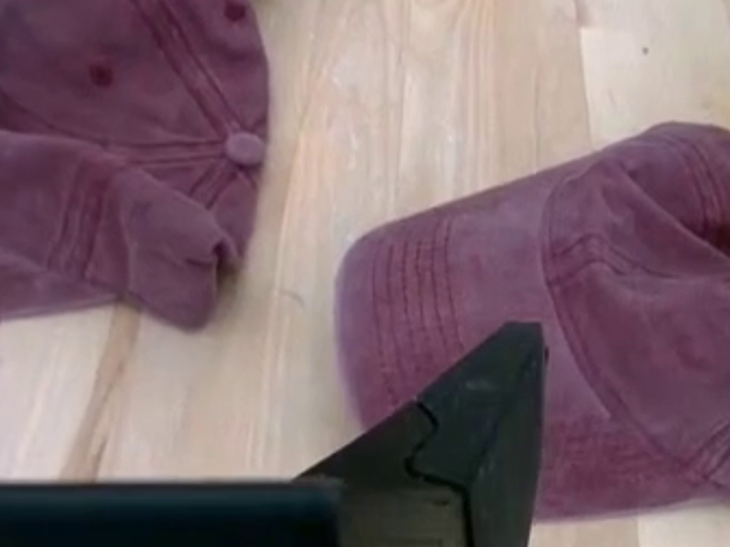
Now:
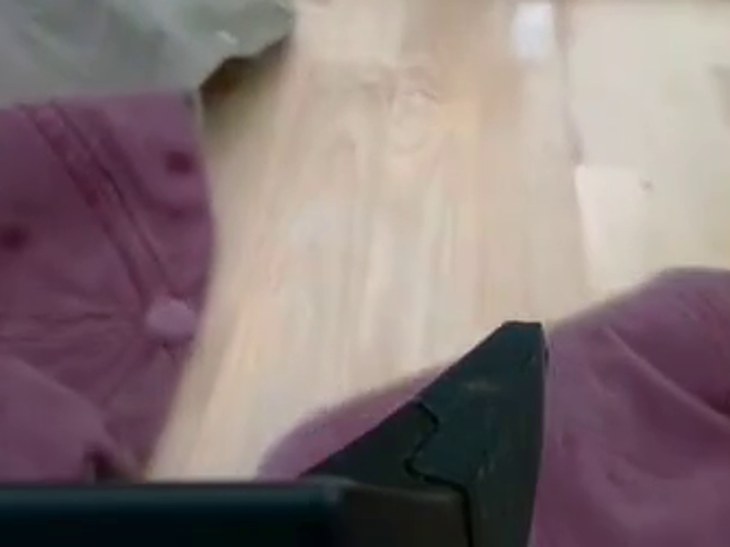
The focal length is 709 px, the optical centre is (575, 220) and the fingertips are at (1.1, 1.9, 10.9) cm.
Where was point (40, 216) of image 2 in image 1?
[121, 56]
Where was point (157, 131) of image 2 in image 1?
out of view
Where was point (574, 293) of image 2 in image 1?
[581, 140]
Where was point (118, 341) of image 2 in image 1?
[204, 164]
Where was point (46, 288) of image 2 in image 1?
[135, 119]
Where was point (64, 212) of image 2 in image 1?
[140, 53]
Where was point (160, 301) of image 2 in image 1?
[233, 132]
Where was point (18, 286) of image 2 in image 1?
[111, 116]
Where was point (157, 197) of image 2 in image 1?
[220, 43]
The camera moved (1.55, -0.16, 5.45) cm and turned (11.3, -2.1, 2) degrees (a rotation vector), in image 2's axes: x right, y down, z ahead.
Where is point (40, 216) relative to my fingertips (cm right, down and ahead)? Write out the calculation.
Match in image 1: (121, 56)
Lens distortion: small
Corrected for the turn = (121, 56) rotated by (-11.3, 2.1, -2) degrees = (164, 215)
Disparity in x = 164 − 40 = 124 px
Pixels from centre = 164 − 575 = -411 px
Depth = (focal length × move right − pixels from centre × move ahead) ÷ disparity = (709 × 1.55 − (-411) × 5.45) ÷ 124 = (1098.95 − (-2239.95)) ÷ 124 = 3338.9 ÷ 124 = 26.9 cm
Right of the camera ≈ -20.6 cm
Down from the camera ≈ -0.1 cm
Offset = (right, down, depth) − fingertips = (-20.6, -0.1, 26.9) − (1.1, 1.9, 10.9) = (-21.7, -2.0, 16.0) cm
Between the fingers? no
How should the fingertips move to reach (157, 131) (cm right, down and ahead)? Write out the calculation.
Match in image 1: out of view, so can't triangulate
Depth by eye ≈ 29.1 cm
Right of the camera ≈ -17.3 cm
Down from the camera ≈ -3.7 cm
Offset = (right, down, depth) − fingertips = (-17.3, -3.7, 29.1) − (1.1, 1.9, 10.9) = (-18.4, -5.6, 18.2) cm
Between the fingers? no
